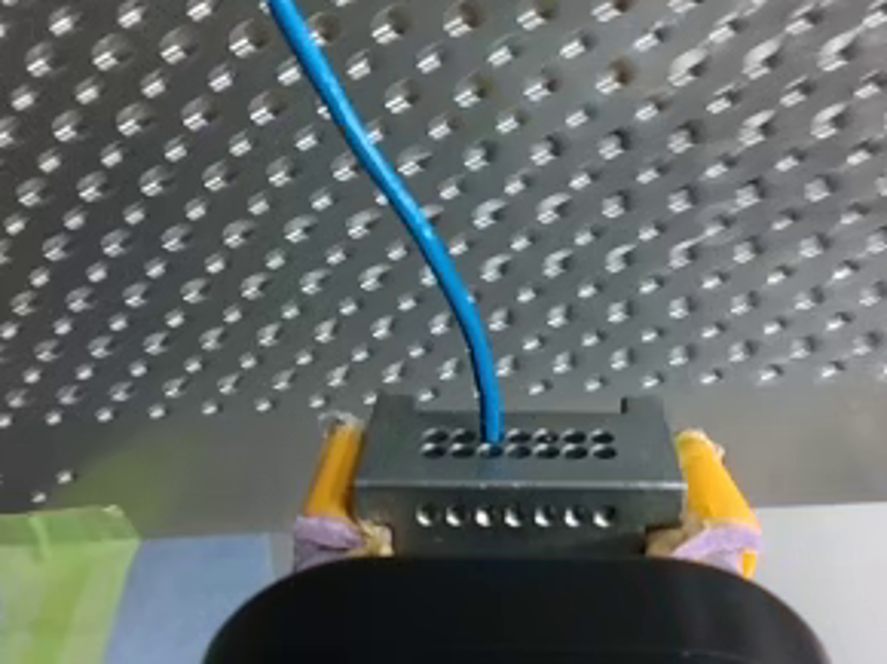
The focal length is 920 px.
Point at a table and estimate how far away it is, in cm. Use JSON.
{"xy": [848, 160], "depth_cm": 26.8}
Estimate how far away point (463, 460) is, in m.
0.118
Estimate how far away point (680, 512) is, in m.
0.116
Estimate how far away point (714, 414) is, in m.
0.327
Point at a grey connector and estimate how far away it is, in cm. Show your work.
Location: (512, 472)
Endpoints: (359, 473), (680, 477)
Apparent size = sqrt((680 - 359)**2 + (477 - 473)**2) = 321 px
Actual size ~ 4.0 cm
Distance from the camera = focal length * actual size / apparent size = 920 * 4.0 / 321 = 11.5 cm
